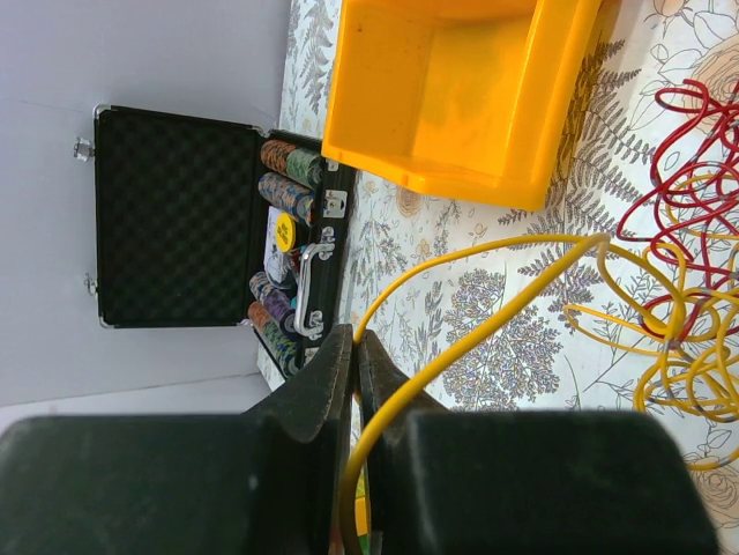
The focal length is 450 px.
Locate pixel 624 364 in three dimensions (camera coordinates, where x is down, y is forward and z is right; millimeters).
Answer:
(43, 233, 137)

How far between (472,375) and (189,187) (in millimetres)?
468

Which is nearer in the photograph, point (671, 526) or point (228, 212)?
point (671, 526)

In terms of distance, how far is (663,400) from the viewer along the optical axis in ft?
0.71

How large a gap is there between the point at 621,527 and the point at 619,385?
0.790 feet

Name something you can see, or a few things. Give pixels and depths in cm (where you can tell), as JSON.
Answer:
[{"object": "yellow bin", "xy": [452, 93], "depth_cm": 33.9}, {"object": "yellow cable", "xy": [500, 319]}]

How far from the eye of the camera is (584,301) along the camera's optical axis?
251mm

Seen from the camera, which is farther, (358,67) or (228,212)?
(228,212)

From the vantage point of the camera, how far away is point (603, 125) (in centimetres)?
23.9

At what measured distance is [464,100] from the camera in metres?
0.33

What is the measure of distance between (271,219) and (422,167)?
0.36 meters

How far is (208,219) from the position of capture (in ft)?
2.10

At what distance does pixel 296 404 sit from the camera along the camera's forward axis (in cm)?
8.2

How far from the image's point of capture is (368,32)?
1.092ft

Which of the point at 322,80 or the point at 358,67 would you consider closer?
the point at 358,67

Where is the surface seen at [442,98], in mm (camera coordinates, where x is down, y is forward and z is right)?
(-141, 349, 64)

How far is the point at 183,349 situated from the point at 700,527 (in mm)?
780

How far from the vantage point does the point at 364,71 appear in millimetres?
343
